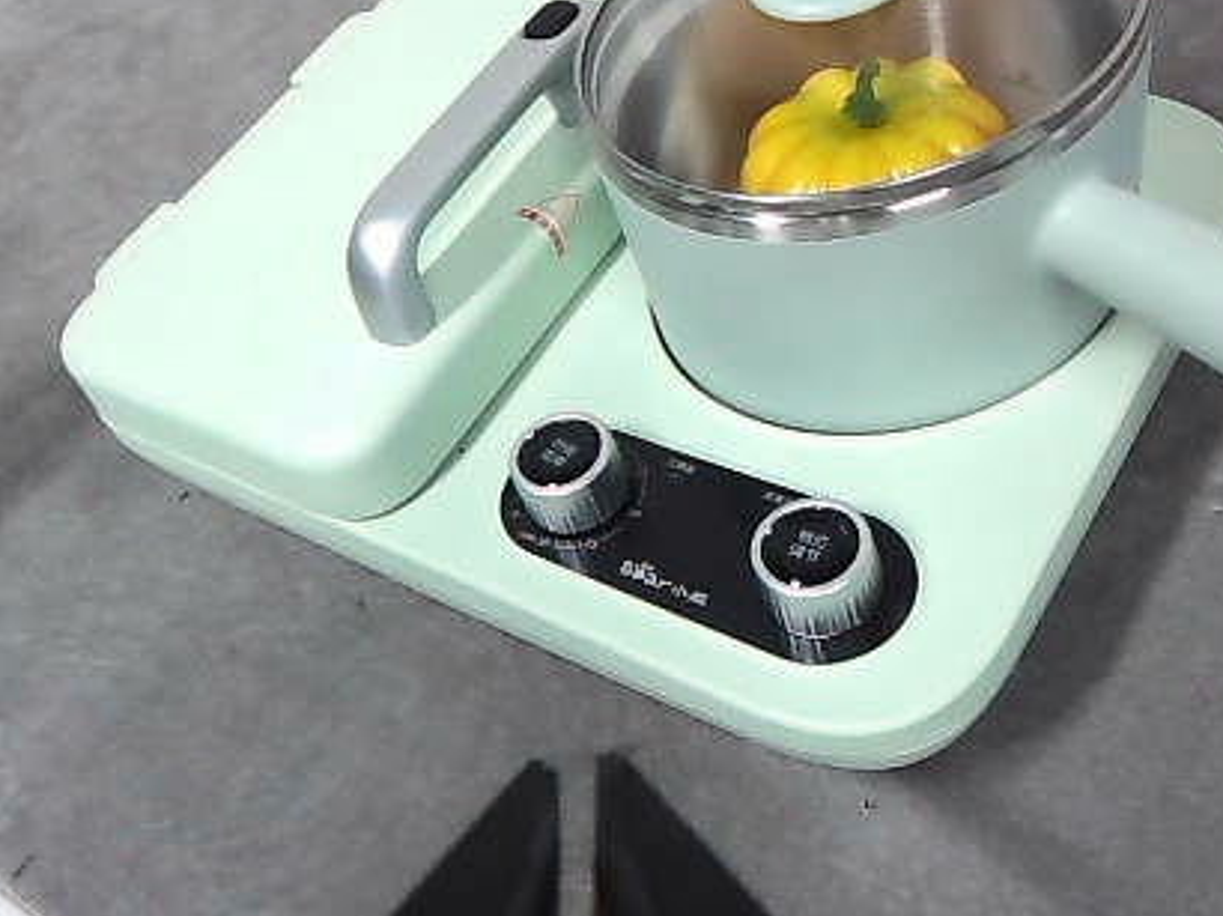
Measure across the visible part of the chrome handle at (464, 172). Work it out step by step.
Physical size: about 13.3 cm
Edges: (362, 313), (591, 1)
Size in pixels = sqrt((591 - 362)^2 + (313 - 1)^2) = 387 px
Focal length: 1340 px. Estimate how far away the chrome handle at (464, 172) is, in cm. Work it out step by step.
Distance from the camera = focal length * physical size / size in pixels = 1340 * 13.3 / 387 = 46.1 cm
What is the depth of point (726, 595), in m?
0.376
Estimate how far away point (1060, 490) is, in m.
0.369
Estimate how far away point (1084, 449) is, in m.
0.374
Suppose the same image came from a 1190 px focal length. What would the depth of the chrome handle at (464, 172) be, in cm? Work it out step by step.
Distance from the camera = focal length * physical size / size in pixels = 1190 * 13.3 / 387 = 40.9 cm
